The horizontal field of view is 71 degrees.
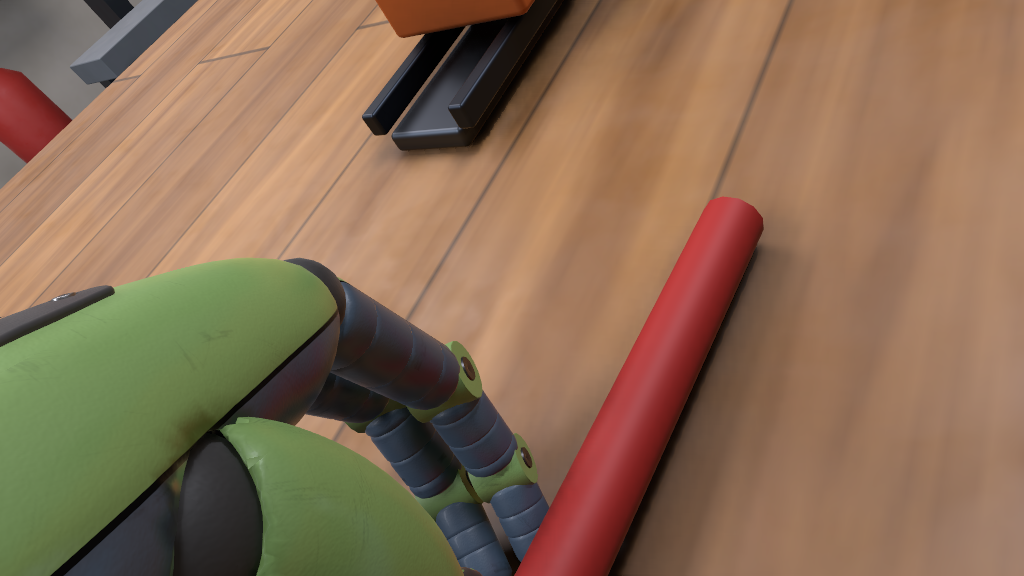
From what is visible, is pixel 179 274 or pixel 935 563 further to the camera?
pixel 935 563

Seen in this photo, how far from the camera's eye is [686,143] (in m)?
0.286

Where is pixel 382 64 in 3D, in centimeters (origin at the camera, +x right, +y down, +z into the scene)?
(-8.5, -14.7, 47.5)

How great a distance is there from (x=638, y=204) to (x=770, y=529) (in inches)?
5.31

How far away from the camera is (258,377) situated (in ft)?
0.296

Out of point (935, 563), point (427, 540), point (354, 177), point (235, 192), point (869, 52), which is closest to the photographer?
point (427, 540)

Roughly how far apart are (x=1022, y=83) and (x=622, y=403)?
0.170 meters

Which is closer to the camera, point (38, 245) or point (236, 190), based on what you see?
point (236, 190)

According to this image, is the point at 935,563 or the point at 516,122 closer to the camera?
the point at 935,563

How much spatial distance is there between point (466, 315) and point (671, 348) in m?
0.101

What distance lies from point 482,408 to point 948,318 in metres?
0.126

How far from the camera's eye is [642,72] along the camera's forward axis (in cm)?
33.3

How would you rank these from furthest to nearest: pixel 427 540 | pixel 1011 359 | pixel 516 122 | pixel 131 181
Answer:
pixel 131 181 → pixel 516 122 → pixel 1011 359 → pixel 427 540

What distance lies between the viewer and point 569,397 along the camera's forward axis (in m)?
0.232

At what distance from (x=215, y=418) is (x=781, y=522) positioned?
146mm

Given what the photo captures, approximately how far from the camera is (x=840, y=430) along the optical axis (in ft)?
0.611

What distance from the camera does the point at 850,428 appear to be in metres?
0.185

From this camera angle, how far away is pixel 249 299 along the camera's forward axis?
3.91 inches

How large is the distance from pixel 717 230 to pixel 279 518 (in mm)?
174

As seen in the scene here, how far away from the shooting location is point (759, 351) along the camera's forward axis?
0.212 meters

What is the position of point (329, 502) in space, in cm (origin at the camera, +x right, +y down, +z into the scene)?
(-2.1, 2.4, 8.2)

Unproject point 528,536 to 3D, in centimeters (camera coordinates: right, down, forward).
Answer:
(0.4, 6.5, 18.8)

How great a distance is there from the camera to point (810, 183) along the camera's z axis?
244mm
